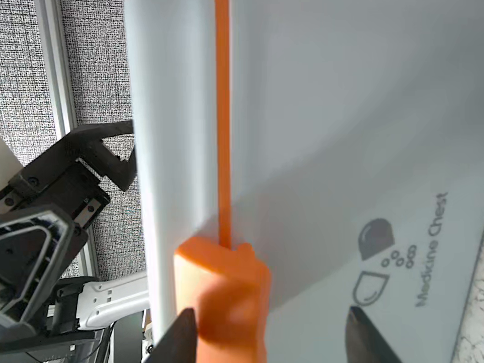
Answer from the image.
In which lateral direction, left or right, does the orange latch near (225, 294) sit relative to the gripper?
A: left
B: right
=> A
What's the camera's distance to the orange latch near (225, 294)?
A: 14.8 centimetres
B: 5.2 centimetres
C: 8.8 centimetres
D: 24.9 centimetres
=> C
